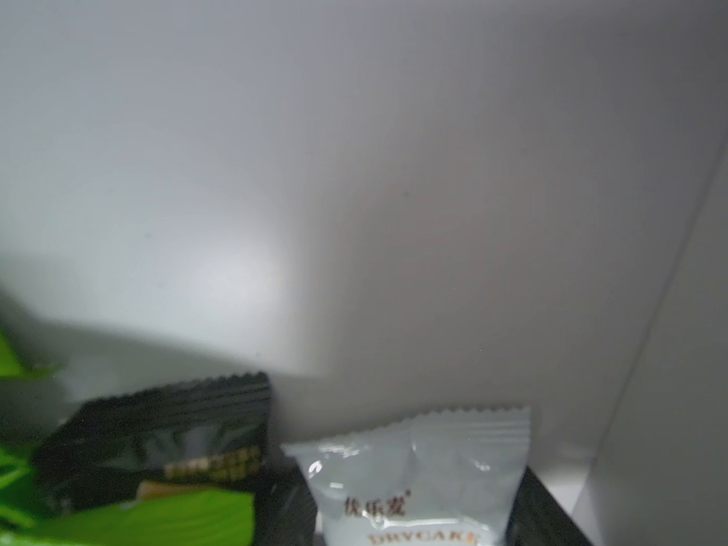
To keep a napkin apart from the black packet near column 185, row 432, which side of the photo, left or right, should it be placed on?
Right

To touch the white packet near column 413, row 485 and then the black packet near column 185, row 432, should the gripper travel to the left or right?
Left

